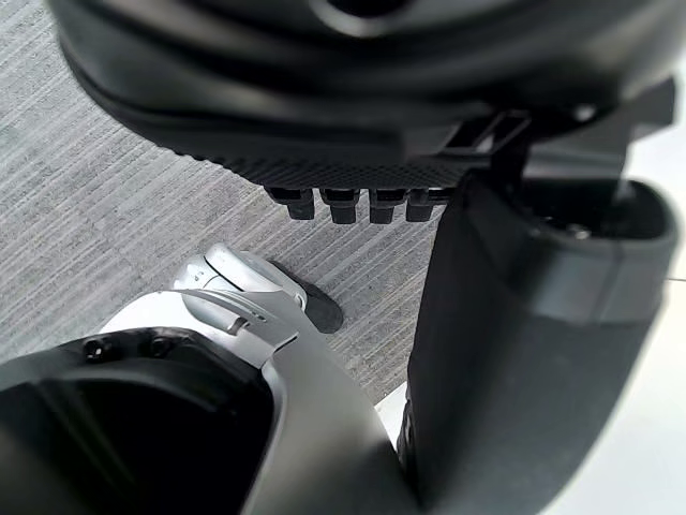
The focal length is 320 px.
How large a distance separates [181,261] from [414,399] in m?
0.589

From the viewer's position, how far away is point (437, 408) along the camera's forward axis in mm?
64

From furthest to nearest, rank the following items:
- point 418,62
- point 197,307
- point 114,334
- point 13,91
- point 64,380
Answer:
point 13,91, point 197,307, point 114,334, point 64,380, point 418,62

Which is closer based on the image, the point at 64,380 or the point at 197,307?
the point at 64,380

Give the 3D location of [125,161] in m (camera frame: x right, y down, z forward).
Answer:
(-0.384, -0.183, 0.529)

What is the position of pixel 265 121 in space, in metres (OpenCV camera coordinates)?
(-0.015, -0.025, 0.052)

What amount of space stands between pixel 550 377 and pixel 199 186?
61.2cm

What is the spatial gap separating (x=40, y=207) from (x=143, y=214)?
6.12 inches

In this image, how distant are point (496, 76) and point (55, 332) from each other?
0.742 metres

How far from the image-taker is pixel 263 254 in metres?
0.585

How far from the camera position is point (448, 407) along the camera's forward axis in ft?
0.199

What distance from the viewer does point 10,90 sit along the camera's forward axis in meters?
0.484

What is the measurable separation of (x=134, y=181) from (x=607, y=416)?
2.163 feet

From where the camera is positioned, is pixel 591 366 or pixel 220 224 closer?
pixel 591 366

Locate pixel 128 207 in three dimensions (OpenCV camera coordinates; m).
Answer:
(-0.386, -0.108, 0.538)

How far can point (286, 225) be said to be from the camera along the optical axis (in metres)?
0.584

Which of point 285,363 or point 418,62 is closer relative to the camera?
point 418,62

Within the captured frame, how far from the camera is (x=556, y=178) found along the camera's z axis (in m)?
0.049

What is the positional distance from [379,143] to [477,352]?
0.127 ft

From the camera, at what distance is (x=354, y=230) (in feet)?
1.969

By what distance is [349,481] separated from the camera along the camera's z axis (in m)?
0.070

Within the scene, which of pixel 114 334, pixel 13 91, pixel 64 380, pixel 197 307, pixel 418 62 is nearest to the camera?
pixel 418 62

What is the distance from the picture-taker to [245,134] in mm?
55
